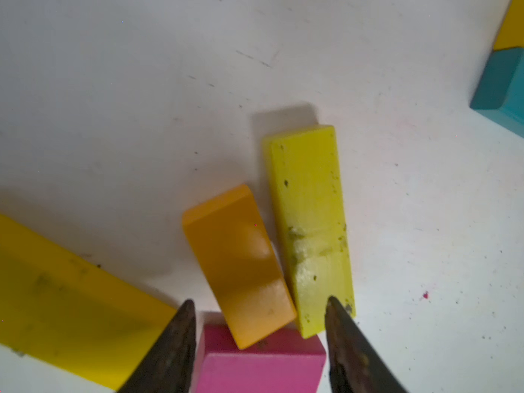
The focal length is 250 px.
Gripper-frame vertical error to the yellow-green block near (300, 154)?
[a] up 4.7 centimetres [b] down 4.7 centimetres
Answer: a
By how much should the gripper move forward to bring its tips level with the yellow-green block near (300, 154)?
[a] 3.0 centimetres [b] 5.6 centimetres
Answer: a
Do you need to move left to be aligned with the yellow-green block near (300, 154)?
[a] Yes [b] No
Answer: b
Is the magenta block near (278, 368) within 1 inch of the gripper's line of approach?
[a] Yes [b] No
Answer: b
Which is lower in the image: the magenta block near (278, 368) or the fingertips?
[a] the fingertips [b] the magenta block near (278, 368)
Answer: b
